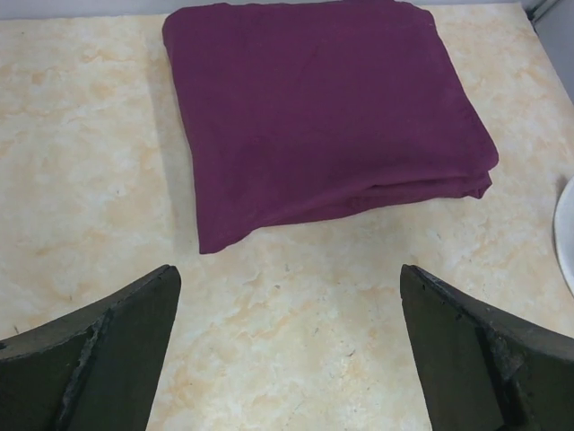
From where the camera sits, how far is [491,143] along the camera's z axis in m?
0.492

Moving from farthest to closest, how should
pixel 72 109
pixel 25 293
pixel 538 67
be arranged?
1. pixel 538 67
2. pixel 72 109
3. pixel 25 293

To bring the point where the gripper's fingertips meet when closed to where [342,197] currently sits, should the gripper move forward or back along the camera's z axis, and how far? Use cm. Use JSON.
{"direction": "forward", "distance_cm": 28.2}

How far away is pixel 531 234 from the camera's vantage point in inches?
22.64

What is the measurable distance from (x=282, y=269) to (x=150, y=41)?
0.356 meters

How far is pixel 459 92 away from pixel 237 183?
0.336 meters

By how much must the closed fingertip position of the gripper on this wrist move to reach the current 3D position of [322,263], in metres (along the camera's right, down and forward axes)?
(0.044, 0.041, 0.335)

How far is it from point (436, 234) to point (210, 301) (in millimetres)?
318

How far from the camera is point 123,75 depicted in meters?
0.498

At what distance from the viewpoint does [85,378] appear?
0.079 metres

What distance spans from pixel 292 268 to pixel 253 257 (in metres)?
0.050

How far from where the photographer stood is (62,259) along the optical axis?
41.7 cm

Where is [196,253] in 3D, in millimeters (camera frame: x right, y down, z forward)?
(-105, 45, 453)

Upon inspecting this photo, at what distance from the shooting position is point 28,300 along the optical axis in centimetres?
39.7

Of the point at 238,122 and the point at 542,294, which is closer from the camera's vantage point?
the point at 238,122

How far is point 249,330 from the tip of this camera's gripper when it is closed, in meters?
0.314

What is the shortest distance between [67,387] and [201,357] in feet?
1.215

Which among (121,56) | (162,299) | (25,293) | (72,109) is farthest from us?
(121,56)

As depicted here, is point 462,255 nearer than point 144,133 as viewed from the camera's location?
No

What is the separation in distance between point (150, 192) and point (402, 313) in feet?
1.131

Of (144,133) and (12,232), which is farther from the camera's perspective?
(144,133)

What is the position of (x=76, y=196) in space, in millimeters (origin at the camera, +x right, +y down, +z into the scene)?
(-240, -22, 440)

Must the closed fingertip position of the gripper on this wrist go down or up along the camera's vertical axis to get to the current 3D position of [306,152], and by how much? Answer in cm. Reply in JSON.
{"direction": "up", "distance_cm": 9.3}

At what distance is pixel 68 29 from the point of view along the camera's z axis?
0.502 metres

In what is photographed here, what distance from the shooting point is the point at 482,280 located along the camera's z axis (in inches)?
20.90

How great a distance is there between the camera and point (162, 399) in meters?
0.399

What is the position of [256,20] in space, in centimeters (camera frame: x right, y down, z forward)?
(-3.8, -24.9, 49.4)
